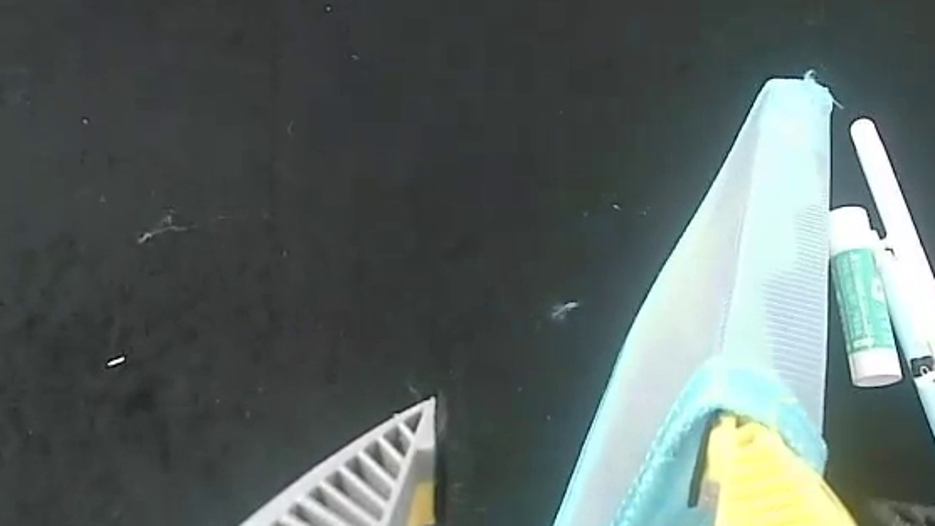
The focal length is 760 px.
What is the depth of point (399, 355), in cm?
31.3
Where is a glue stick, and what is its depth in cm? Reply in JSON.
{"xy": [858, 283], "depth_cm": 30.0}
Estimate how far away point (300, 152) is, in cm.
35.4
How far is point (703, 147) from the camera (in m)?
0.347
